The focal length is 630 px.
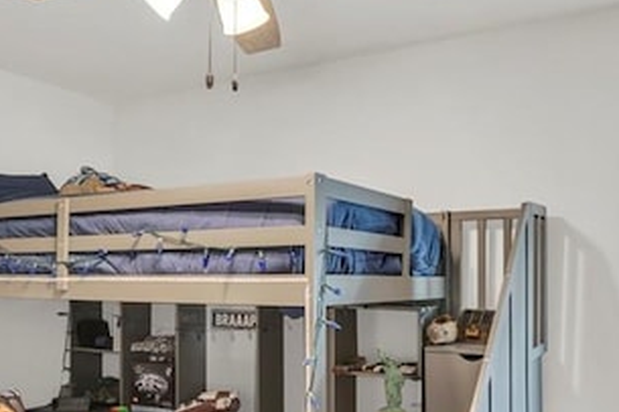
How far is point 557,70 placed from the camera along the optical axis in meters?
2.88

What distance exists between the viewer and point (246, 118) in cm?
383

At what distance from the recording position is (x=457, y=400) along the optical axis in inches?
101

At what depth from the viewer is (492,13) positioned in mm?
2874

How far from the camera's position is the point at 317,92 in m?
3.57

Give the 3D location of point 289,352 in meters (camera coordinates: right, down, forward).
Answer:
(-0.11, 0.82, 3.44)

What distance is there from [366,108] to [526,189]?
0.97 meters

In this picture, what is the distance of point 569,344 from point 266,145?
1.99 m

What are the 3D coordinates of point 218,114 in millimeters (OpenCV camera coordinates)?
(-551, -542, 3958)

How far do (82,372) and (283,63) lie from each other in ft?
7.49

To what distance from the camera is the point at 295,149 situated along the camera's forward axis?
11.9 feet

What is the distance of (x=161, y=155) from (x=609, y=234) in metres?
2.75

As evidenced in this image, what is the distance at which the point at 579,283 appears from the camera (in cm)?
272

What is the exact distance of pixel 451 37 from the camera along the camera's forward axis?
315 cm

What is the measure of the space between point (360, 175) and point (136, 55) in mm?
1343

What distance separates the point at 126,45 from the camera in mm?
3341

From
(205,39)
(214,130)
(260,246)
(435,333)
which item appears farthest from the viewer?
(214,130)

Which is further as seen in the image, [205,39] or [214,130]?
[214,130]

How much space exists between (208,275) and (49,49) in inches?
76.5

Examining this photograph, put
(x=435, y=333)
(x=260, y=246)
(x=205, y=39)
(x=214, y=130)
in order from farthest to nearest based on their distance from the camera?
1. (x=214, y=130)
2. (x=205, y=39)
3. (x=435, y=333)
4. (x=260, y=246)

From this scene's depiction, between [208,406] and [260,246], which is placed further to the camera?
[208,406]

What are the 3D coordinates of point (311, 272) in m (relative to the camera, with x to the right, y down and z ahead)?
(0.01, 0.20, 1.83)

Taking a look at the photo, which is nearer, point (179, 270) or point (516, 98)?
point (179, 270)
